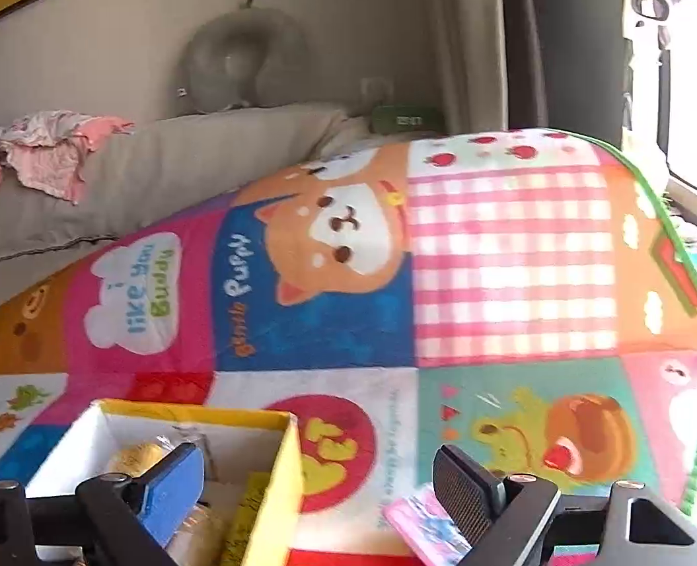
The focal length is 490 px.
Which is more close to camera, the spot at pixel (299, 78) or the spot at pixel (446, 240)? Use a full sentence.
Measured from the camera, the closer of the spot at pixel (299, 78) and the spot at pixel (446, 240) is the spot at pixel (446, 240).
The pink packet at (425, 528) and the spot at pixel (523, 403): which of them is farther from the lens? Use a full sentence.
As for the pink packet at (425, 528) and the spot at pixel (523, 403), the farther away is the spot at pixel (523, 403).
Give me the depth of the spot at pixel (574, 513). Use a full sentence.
The z-distance from the camera to the spot at pixel (574, 513) is 8.1 cm.
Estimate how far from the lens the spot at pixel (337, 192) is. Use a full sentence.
In this image, the depth of the spot at pixel (337, 192) is roughly 49.7 cm.
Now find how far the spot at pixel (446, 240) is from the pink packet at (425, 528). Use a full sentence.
The estimated distance from the spot at pixel (446, 240) to the pink packet at (425, 528) is 25.7 cm.
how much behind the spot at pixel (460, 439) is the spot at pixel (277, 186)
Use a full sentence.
The range offset of the spot at pixel (277, 186) beyond the spot at pixel (460, 439) is 16.2 cm.
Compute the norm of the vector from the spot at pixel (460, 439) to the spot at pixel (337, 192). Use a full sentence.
From the spot at pixel (460, 439) to the spot at pixel (337, 192) it is 26.8 cm.
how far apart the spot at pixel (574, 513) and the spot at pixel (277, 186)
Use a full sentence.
The distance from the spot at pixel (574, 513) to the spot at pixel (277, 186) is 50.1 cm.
